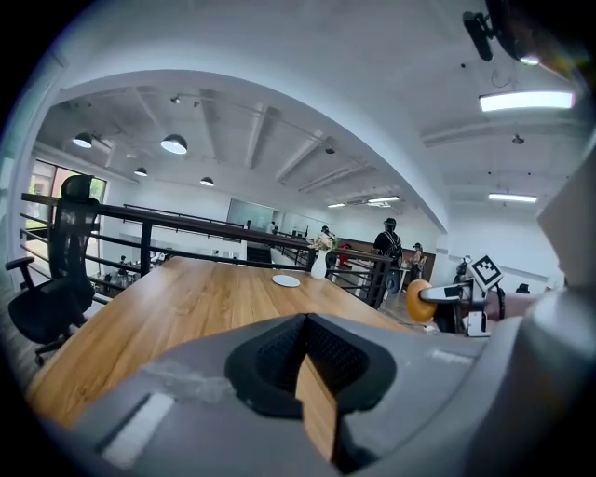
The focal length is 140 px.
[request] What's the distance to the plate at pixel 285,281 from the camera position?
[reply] approximately 2.5 ft
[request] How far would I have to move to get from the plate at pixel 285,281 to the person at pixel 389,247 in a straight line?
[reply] approximately 7.1 ft
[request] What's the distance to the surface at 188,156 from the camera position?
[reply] approximately 15.3 ft
